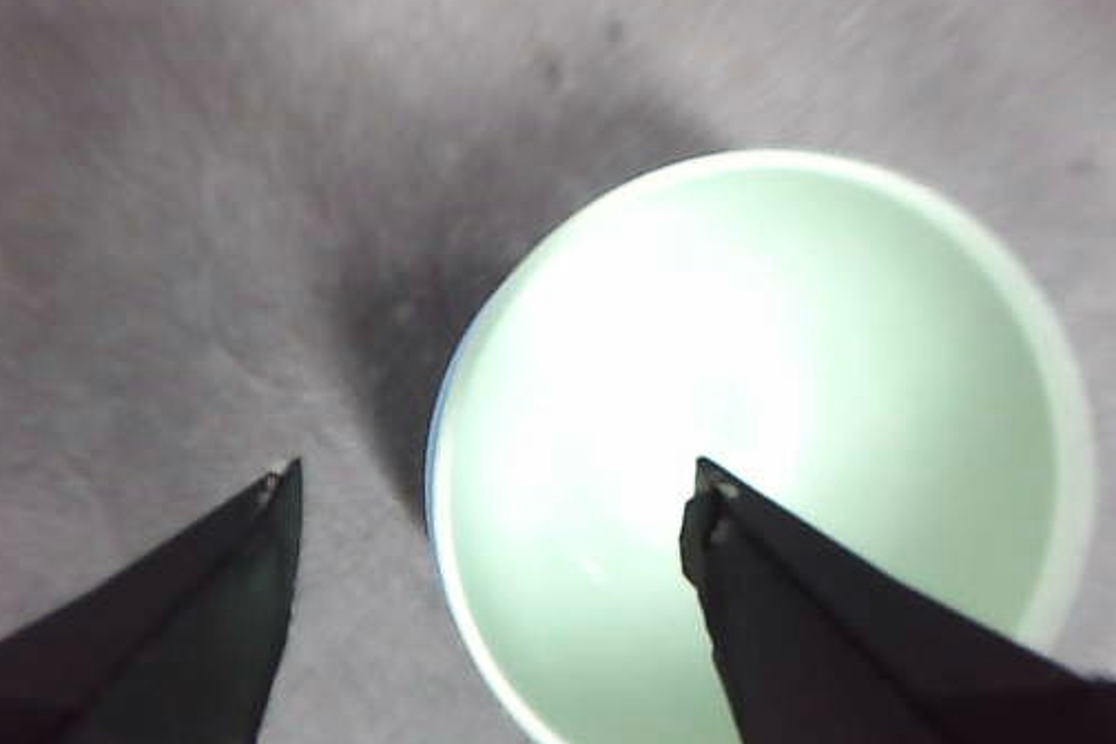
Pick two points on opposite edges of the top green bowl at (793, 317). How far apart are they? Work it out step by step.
True span ≈ 15.7 cm
Edge pixels: (463, 639), (1037, 292)
Span in pixels = √((1037 − 463)² + (639 − 292)²) = 671 px
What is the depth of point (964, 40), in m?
0.336
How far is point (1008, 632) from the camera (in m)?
0.241
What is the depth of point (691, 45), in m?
0.314
